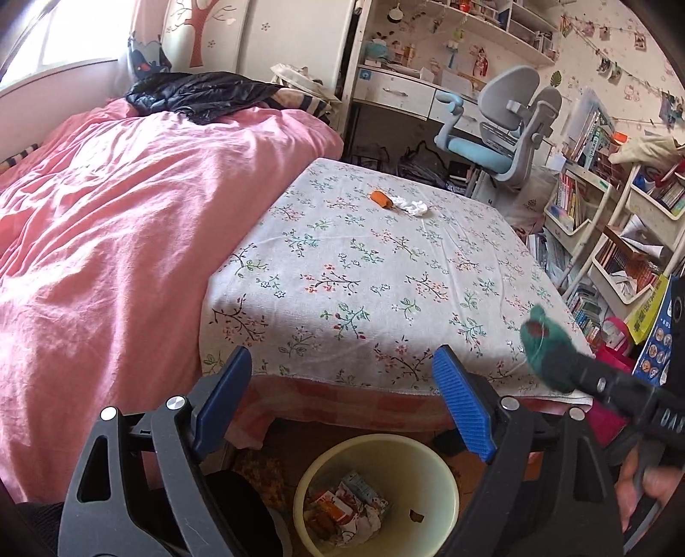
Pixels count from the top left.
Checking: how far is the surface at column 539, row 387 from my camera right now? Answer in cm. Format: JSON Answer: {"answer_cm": 25.3}
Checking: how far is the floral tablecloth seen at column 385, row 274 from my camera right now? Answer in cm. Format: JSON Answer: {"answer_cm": 29.5}
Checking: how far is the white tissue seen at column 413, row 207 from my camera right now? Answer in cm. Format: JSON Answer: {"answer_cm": 46.4}
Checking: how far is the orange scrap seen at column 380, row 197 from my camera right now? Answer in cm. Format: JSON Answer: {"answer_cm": 44.7}
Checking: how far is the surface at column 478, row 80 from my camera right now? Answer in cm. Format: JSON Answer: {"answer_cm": 129.9}
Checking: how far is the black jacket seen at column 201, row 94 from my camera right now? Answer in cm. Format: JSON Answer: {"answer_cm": 67.1}
